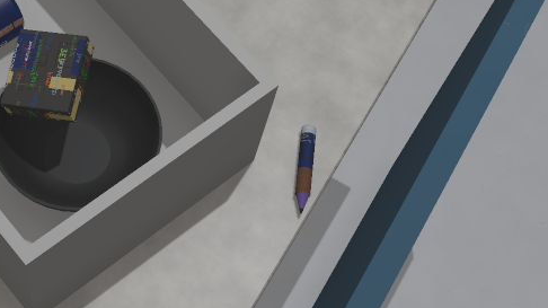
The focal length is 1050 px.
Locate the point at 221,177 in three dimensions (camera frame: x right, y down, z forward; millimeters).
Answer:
(-57, 26, 1133)

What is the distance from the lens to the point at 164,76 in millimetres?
1199

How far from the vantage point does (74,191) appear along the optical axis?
111.4 cm

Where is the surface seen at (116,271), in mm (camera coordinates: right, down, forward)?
(-165, 123, 1091)

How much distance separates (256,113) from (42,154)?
25.3 cm

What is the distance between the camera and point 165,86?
47.00 inches

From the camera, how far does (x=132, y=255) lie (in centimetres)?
110.2

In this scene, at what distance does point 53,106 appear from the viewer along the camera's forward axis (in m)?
1.056

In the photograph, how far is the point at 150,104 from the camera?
1.121 metres

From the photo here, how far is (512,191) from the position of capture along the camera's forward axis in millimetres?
1954

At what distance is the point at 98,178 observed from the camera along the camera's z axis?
1126mm

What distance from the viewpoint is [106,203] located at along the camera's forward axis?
0.941 metres

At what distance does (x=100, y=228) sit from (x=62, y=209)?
9.1cm

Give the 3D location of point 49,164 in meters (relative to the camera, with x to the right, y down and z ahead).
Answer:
(-0.243, 0.011, 1.125)

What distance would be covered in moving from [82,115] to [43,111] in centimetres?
9.6
